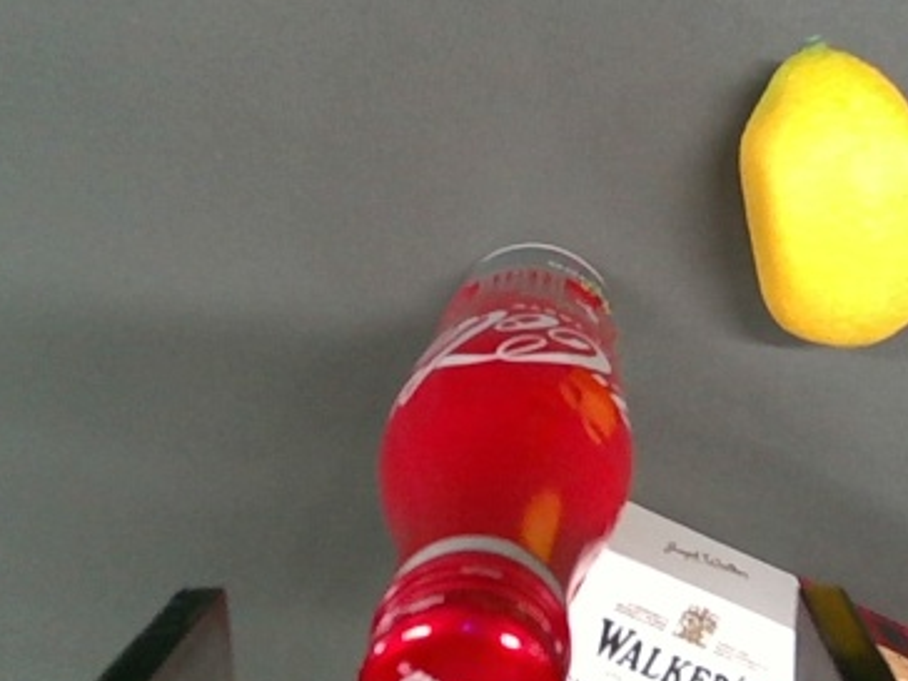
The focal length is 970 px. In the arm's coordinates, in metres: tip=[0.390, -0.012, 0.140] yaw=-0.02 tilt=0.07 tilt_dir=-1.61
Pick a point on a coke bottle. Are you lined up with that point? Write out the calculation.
Coke bottle: pixel (492, 512)
Where the gripper would land: (502, 605)
Gap right in the picture ≈ -0.001 m
Gap up in the picture ≈ 0.016 m
Picture right, in the arm's axes = (cos(yaw), sin(yaw)) = (cos(-0.02), sin(-0.02)) = (1.000, -0.020)
Picture up, in the arm's axes = (-sin(yaw), cos(yaw)) = (0.020, 1.000)
Move = gap right × picture right + gap up × picture up = -0.001 × (1.000, -0.020) + 0.016 × (0.020, 1.000) = (-0.001, 0.016) m
New position = tip + move = (0.390, -0.012) + (-0.001, 0.016) = (0.389, 0.004) m
Length of the move = √((-0.001)² + 0.016²) = 0.016 m
Lined up (within 0.02 m)? 0.016 < 0.02, so yes
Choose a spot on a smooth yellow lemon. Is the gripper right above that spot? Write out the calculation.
Smooth yellow lemon: pixel (841, 198)
Where the gripper would land: (502, 605)
Gap right in the picture ≈ 0.082 m
Gap up in the picture ≈ 0.053 m
Picture right, in the arm's axes = (cos(yaw), sin(yaw)) = (cos(-0.02), sin(-0.02)) = (1.000, -0.020)
Picture up, in the arm's axes = (-sin(yaw), cos(yaw)) = (0.020, 1.000)
Move = gap right × picture right + gap up × picture up = 0.082 × (1.000, -0.020) + 0.053 × (0.020, 1.000) = (0.083, 0.051) m
New position = tip + move = (0.390, -0.012) + (0.083, 0.051) = (0.473, 0.039) m
Length of the move = √(0.083² + 0.051²) = 0.097 m
Lined up (within 0.02 m)? 0.097 ≥ 0.02, so no
